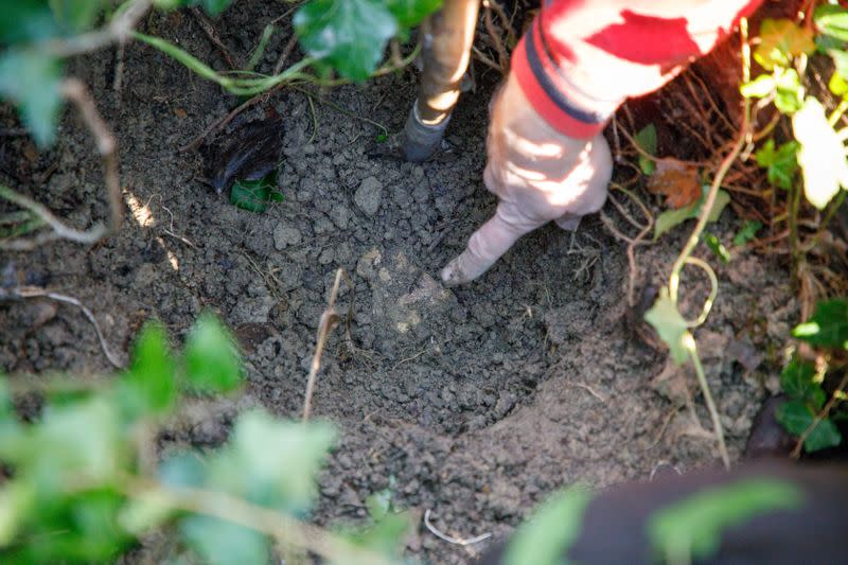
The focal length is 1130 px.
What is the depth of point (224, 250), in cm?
114.1
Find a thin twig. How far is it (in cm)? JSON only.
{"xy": [102, 143], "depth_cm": 76.8}
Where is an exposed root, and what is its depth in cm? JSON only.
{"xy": [324, 333], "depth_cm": 99.9}
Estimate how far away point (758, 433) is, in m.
0.967
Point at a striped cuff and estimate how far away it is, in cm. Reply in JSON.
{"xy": [557, 89], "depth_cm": 97.2}
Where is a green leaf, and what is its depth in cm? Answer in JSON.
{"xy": [714, 516], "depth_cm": 66.3}
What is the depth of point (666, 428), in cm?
99.3
